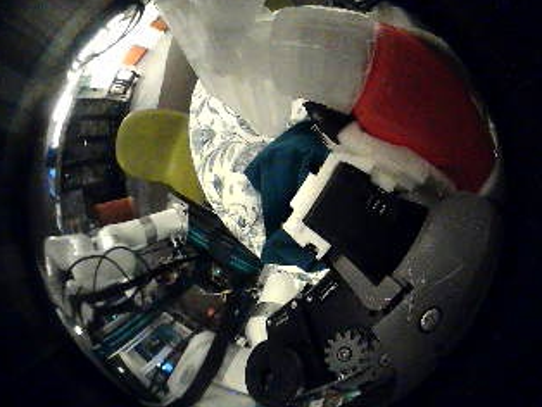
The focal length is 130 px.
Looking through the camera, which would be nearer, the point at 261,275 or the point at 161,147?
the point at 261,275

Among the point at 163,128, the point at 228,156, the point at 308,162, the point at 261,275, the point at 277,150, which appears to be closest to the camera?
the point at 308,162

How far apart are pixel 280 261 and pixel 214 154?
281 millimetres

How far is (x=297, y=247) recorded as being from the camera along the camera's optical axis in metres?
0.197

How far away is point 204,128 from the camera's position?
290 millimetres

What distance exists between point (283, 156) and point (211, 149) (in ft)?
0.688

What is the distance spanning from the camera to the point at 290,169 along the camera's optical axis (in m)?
0.187

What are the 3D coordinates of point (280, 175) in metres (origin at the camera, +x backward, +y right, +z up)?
(-0.195, 0.014, 0.043)

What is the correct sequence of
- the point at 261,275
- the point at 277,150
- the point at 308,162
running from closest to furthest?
the point at 308,162 < the point at 277,150 < the point at 261,275

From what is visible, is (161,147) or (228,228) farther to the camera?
(161,147)

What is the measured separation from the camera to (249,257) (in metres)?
0.419

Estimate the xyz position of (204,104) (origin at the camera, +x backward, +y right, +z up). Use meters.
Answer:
(-0.275, -0.180, 0.270)

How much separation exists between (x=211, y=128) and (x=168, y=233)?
15.23 inches

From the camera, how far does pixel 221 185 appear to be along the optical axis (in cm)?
30.3

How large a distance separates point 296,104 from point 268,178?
0.174 meters

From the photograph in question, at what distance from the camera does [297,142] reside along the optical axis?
0.182 meters

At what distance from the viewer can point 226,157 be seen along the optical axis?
28.6cm

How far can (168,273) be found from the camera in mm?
408

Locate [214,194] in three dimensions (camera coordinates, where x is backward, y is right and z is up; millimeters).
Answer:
(-313, -141, 23)

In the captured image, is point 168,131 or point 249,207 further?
point 168,131

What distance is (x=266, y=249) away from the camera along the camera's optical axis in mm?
214

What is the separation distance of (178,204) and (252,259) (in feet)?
1.142

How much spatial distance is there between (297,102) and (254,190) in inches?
8.21
